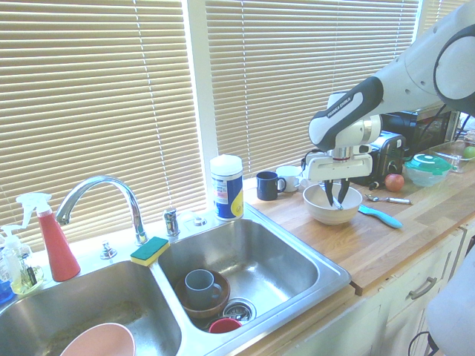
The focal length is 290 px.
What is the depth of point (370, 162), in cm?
85.9
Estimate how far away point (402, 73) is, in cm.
49.8
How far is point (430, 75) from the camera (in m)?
0.456
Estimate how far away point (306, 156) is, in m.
0.858
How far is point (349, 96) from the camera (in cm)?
59.0
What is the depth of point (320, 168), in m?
0.861
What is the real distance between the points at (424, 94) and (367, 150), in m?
0.354
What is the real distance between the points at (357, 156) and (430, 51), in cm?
42.6
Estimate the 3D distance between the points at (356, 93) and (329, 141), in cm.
14.1
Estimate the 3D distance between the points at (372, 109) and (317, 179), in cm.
34.2
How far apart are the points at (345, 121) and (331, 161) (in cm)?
25.4
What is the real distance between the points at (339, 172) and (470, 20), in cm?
51.5
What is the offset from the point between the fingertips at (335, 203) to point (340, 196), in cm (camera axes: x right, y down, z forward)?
1.4, -2.4, -0.7
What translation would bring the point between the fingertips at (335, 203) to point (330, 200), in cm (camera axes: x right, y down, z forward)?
-2.0, -1.1, -1.8
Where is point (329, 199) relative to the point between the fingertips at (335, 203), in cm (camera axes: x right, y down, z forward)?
-2.3, -1.6, -2.0
